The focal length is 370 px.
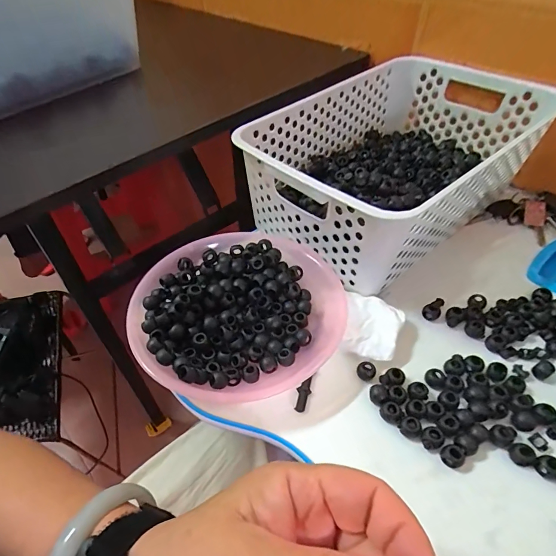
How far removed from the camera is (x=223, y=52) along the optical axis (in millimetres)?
682

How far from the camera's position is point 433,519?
0.783ft

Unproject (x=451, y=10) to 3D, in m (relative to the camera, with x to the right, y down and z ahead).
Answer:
(0.191, -0.297, 0.473)

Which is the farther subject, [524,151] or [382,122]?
[382,122]

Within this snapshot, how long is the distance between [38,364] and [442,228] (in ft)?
2.285

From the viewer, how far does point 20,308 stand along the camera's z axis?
0.724 m

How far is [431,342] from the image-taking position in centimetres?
33.8

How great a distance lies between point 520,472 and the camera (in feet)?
0.854

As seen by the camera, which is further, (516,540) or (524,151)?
(524,151)

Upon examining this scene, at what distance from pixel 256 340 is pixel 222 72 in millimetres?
593

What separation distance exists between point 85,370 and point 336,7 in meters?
1.210

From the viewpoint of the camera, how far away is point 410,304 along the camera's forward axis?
37.4 cm

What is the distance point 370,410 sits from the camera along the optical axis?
0.953 ft

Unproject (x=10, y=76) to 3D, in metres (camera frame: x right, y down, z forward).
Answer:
(-0.354, -0.261, 0.484)

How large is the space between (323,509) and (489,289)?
1.059 feet

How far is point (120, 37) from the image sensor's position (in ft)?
1.352

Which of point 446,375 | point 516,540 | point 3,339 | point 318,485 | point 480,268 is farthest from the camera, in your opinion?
point 3,339

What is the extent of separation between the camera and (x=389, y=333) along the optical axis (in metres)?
0.324

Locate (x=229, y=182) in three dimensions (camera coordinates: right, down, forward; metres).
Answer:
(-0.084, -0.154, 0.627)

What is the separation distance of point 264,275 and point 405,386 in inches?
6.29

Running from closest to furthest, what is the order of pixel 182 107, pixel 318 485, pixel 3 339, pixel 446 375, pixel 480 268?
pixel 318 485, pixel 446 375, pixel 480 268, pixel 3 339, pixel 182 107

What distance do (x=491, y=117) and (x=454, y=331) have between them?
0.902 feet

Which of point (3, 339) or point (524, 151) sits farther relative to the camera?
point (3, 339)
